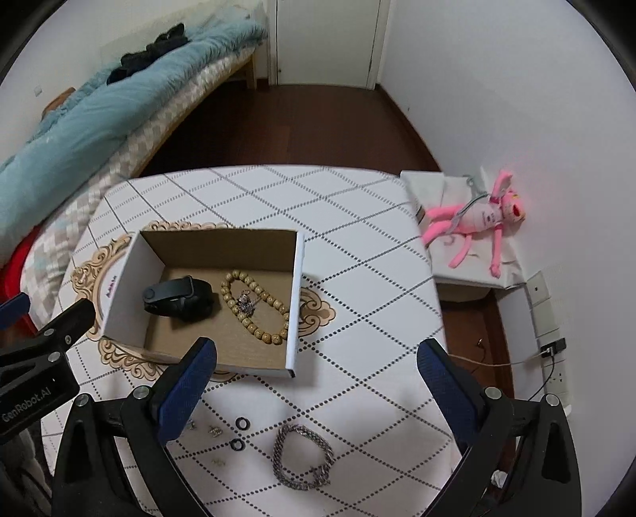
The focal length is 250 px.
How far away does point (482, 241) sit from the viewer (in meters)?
0.64

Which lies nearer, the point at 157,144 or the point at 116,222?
the point at 116,222

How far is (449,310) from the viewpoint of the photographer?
726mm

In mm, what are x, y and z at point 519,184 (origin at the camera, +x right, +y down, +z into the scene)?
(617, -261, 520)

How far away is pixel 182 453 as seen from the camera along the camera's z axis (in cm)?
16.5

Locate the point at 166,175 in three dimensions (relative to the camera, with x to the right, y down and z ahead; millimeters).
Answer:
(-269, -169, 355)

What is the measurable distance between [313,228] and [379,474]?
0.957ft

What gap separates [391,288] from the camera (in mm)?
270

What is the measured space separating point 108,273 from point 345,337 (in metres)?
0.33

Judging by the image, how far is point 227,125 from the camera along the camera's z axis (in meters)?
1.25

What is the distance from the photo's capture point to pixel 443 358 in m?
0.08

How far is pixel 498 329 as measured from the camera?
2.086 ft

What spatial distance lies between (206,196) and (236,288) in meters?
0.17

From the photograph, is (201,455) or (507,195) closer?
(201,455)

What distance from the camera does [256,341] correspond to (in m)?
0.23

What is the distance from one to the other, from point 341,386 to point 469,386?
6.64 inches

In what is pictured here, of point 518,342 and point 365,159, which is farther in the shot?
point 365,159

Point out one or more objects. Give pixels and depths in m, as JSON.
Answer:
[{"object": "rounded clasp", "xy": [177, 298], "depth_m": 0.201}]
